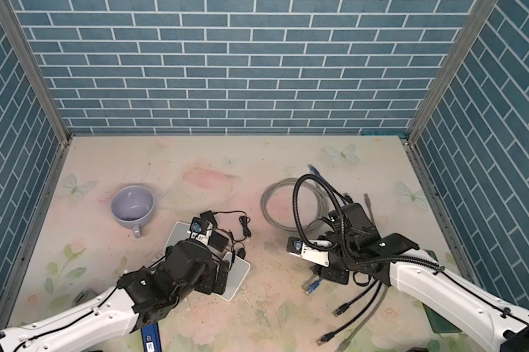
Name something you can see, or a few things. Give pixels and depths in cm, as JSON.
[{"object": "lavender ceramic cup", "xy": [131, 205], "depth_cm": 102.8}]
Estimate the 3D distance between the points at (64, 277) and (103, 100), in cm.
55.4
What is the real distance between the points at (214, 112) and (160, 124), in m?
0.20
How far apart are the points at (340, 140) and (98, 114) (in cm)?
81.9
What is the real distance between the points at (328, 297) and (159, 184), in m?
0.57
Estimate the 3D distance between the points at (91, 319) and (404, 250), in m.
0.49
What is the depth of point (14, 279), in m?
0.97
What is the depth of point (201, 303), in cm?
87.7
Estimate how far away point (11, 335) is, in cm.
45.1
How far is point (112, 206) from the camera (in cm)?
97.5
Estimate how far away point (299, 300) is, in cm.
88.4
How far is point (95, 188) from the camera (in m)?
1.10
